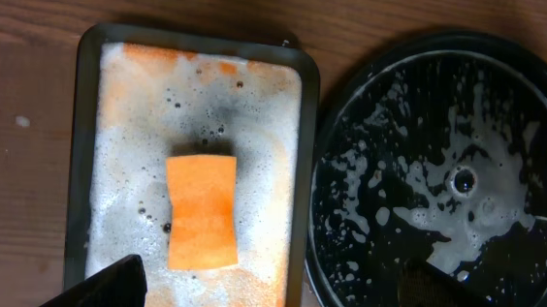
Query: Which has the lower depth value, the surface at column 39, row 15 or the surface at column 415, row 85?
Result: The surface at column 39, row 15.
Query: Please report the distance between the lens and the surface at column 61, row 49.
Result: Roughly 25.9 centimeters from the viewpoint.
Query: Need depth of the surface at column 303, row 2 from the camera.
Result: The surface at column 303, row 2 sits about 30.1 centimeters away.
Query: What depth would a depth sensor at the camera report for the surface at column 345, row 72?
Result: Roughly 31.1 centimeters.
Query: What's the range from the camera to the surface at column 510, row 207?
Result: It's 33.8 centimeters away.
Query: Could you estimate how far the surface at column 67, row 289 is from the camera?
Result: Roughly 24.4 centimeters.
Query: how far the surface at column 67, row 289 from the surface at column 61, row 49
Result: It comes to 19.4 centimeters.
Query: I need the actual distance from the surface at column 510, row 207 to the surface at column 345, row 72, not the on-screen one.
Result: Best guess: 23.4 centimeters.
